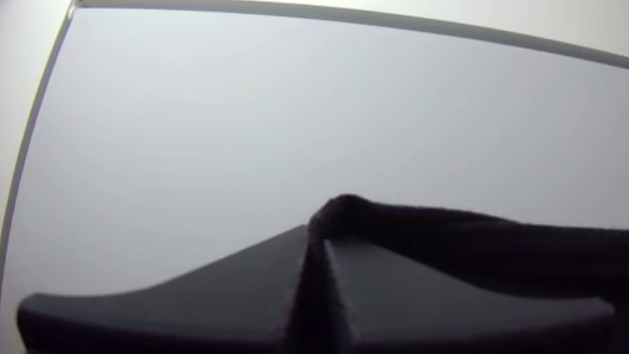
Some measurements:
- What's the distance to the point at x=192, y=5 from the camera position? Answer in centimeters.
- About 87.9 centimeters.
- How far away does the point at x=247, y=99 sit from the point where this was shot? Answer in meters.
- The depth is 0.831 meters.
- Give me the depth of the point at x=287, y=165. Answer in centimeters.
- 79.9 centimeters.
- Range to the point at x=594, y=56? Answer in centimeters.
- 83.0 centimeters, roughly.
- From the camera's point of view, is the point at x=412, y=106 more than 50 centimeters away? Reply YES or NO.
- YES.
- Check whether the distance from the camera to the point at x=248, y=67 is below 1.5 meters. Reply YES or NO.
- YES.
